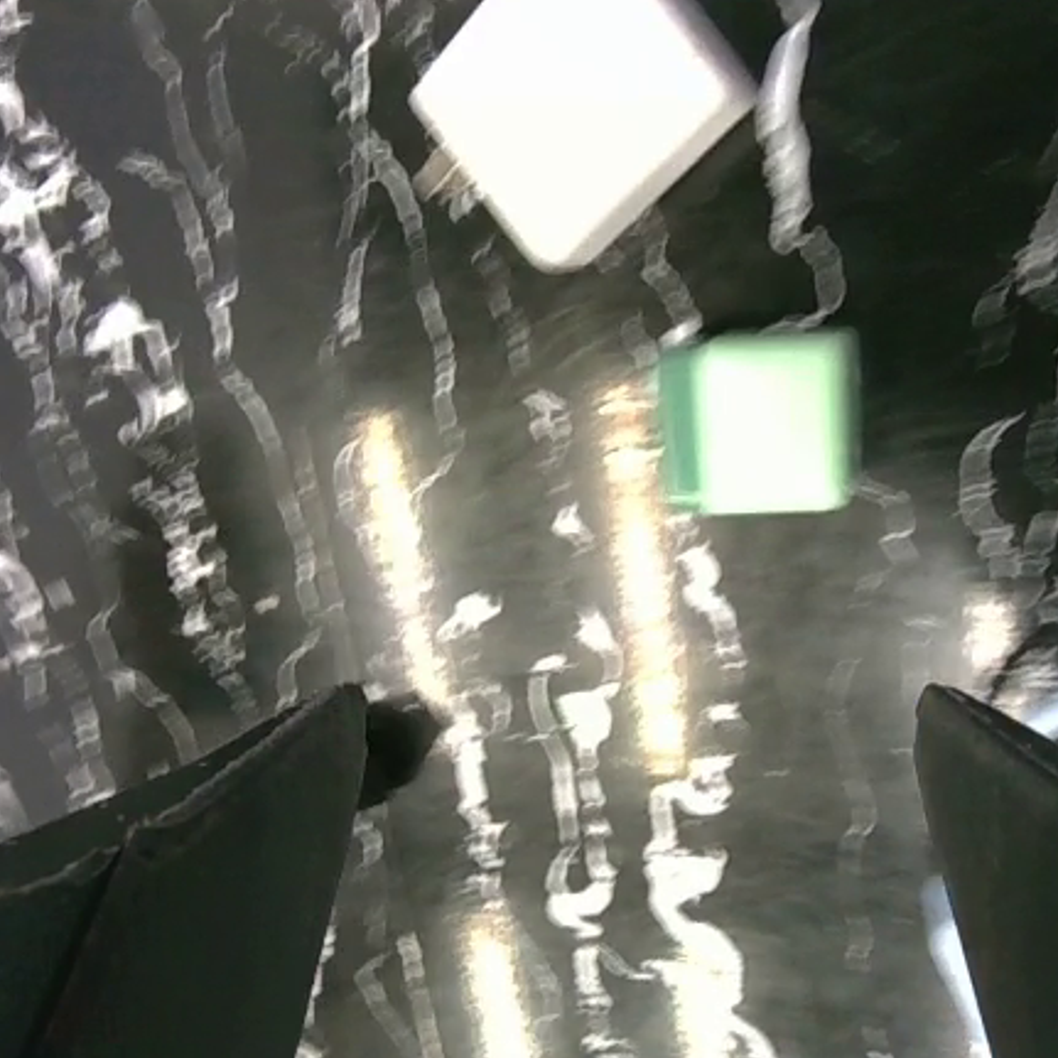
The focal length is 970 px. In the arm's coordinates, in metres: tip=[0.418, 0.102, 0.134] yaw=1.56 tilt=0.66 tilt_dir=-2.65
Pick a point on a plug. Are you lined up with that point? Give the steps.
Plug: pixel (575, 99)
Going straight down, the gripper lands at: (801, 524)
Error right in the picture ≈ -0.045 m
Error up in the picture ≈ 0.102 m
Picture right, in the arm's axes = (cos(yaw), sin(yaw)) = (cos(1.56), sin(1.56)) = (0.011, 1.000)
Picture up, in the arm's axes = (-sin(yaw), cos(yaw)) = (-1.000, 0.011)
Move = error right · picture right + error up · picture up = -0.045 · (0.011, 1.000) + 0.102 · (-1.000, 0.011) = (-0.102, -0.044) m
Goal = tip + move = (0.418, 0.102) + (-0.102, -0.044) = (0.316, 0.058) m
Distance to move = √((-0.102)² + (-0.044)²) = 0.111 m
Lined up (within 0.02 m)? 0.111 ≥ 0.02, so no
